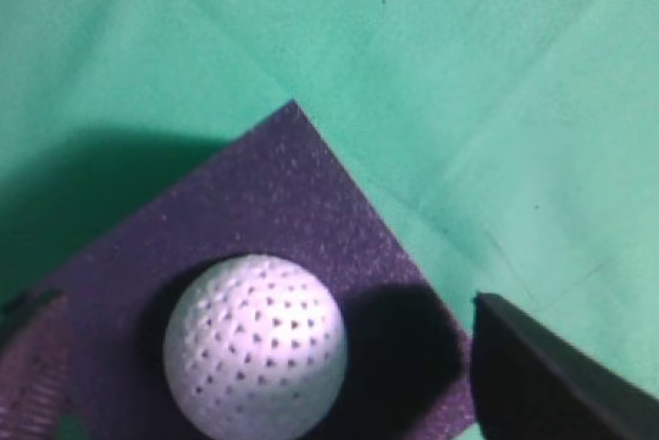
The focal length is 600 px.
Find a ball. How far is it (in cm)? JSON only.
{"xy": [256, 351], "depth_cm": 12.2}
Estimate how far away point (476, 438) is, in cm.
21.0
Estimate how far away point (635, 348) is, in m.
0.21
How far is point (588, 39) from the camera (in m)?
0.23
